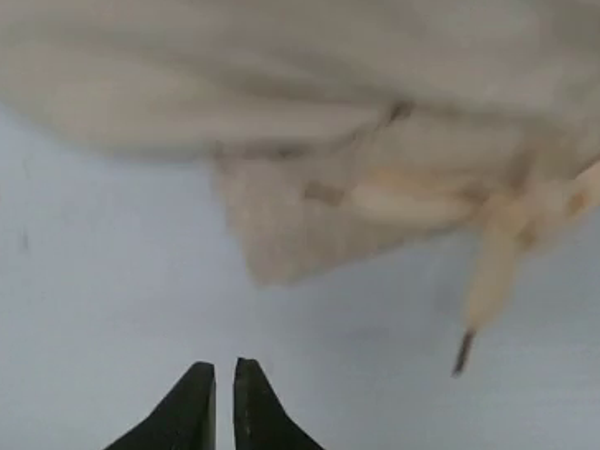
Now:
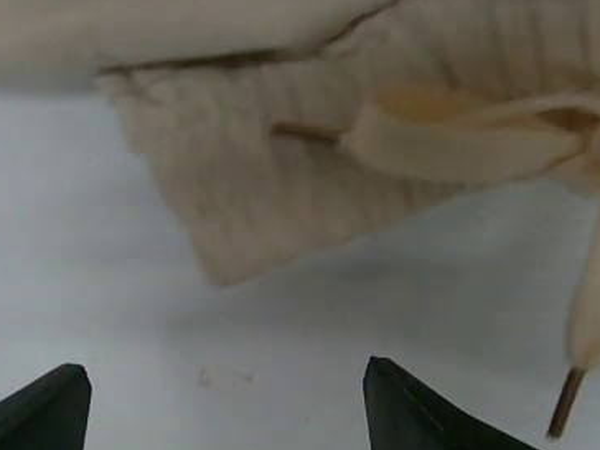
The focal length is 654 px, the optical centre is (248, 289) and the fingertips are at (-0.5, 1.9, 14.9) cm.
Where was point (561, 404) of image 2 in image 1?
[462, 355]
